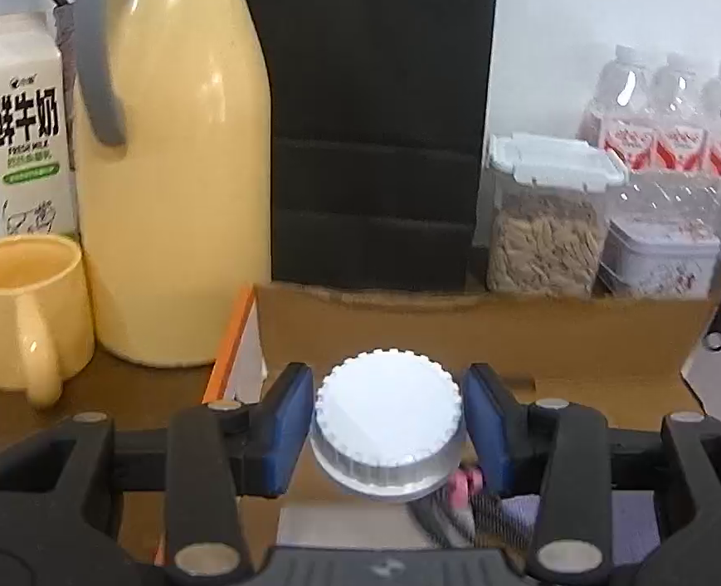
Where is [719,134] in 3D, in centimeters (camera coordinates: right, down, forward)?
(37.9, -15.9, 56.0)

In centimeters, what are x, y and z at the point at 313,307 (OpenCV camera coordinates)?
(-3.0, 0.9, 38.9)

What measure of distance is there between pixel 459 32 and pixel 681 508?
0.446 m

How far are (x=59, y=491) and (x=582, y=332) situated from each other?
37.7 cm

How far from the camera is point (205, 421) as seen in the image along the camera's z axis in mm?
100

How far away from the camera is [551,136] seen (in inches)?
24.05

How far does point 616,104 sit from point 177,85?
1.450ft

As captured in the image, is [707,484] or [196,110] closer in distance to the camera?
[707,484]

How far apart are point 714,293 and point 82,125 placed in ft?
1.939

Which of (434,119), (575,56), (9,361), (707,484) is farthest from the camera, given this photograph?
(575,56)

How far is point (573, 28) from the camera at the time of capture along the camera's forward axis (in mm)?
558

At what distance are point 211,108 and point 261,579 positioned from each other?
1.123ft

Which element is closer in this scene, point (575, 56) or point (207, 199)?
point (207, 199)

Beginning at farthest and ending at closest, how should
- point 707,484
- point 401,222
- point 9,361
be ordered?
point 401,222, point 9,361, point 707,484

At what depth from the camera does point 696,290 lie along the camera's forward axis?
54.1 cm

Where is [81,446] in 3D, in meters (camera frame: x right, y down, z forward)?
(-0.044, 0.025, 0.088)

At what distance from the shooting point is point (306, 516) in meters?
0.259

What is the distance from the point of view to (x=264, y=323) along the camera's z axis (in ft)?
1.293

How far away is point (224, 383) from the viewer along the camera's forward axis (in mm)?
294

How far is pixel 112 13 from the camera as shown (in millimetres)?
331

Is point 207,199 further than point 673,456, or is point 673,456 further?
point 207,199

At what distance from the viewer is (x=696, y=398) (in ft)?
1.313

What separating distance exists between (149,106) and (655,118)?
48.7 centimetres
